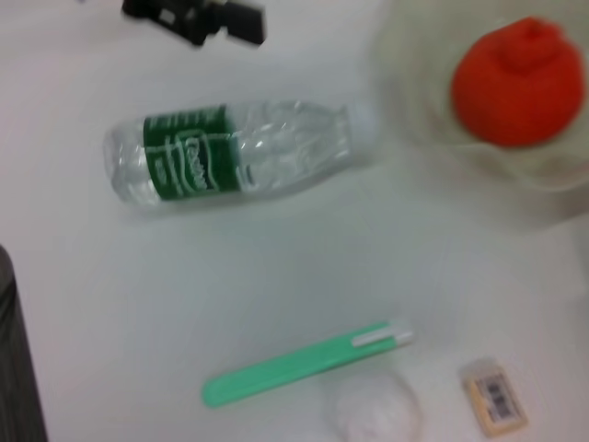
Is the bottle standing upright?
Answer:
No, it's on its side.
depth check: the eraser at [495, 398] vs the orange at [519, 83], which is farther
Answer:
The orange is further away.
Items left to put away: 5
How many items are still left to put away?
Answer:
There are 5 items left to put away.
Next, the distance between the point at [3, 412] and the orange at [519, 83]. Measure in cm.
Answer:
I'd say 36.5 cm.
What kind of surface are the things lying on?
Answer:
They are on a plain, smooth white surface.
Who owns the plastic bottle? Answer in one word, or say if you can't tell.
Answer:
Unknown
